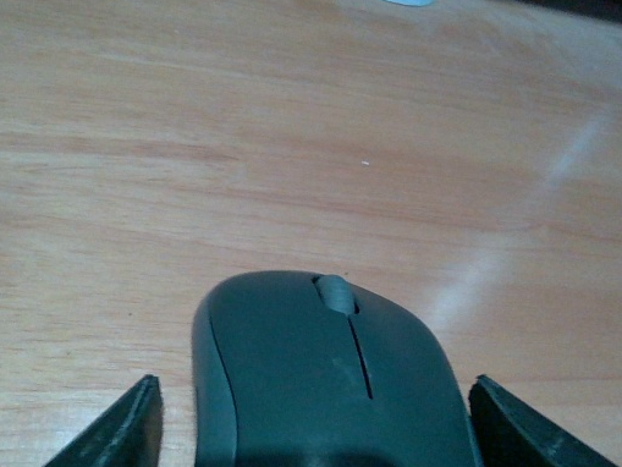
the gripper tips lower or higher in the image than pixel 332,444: Higher.
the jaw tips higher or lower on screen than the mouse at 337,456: Higher.
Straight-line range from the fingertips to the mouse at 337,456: 2 centimetres.
